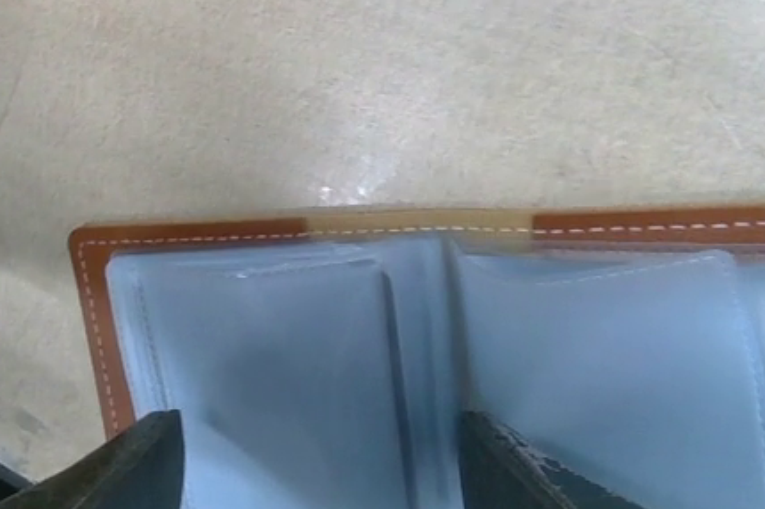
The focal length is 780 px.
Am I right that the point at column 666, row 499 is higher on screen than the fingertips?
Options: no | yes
no

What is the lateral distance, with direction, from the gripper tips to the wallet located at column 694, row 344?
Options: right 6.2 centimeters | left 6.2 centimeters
right 6.2 centimeters

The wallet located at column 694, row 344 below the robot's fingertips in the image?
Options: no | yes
no

